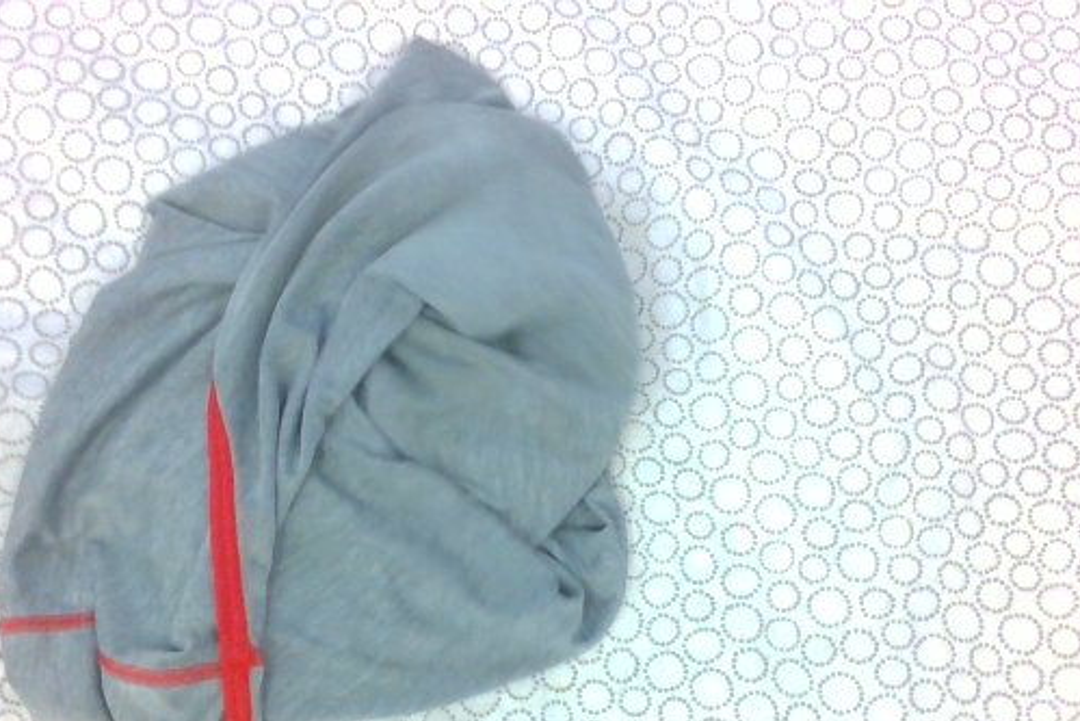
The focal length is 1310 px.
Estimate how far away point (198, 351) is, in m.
0.42
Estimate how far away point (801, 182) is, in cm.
45.6
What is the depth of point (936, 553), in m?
0.44
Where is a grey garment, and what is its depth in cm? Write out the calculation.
Location: (394, 286)
Edge pixels: (13, 512), (633, 305)
Span in pixels = sqrt((633 - 13)^2 + (512 - 305)^2) = 654 px
Physical span ≈ 20.8 cm
Depth = focal length * physical span / span in pixels = 1310 * 20.8 / 654 = 41.7 cm
